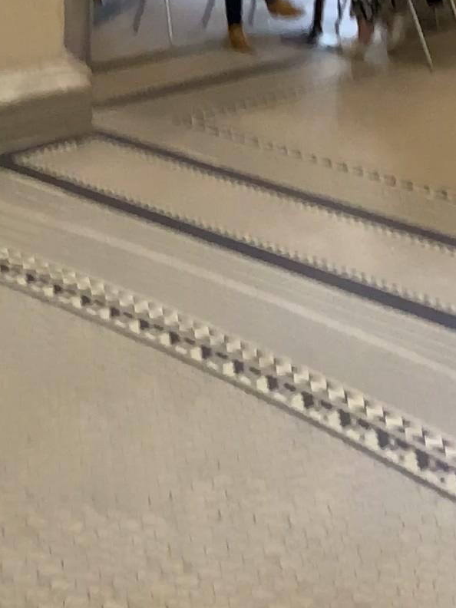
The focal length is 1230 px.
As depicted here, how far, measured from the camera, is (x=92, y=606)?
240cm

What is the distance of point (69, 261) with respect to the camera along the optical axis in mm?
3997

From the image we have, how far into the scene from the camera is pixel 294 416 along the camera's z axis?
10.3 feet

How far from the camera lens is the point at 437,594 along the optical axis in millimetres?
2497

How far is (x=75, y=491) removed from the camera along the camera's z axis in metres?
2.77

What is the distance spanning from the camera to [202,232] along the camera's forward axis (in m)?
4.31

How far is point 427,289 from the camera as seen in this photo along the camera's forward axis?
3.93m

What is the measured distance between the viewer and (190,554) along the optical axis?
2580 mm
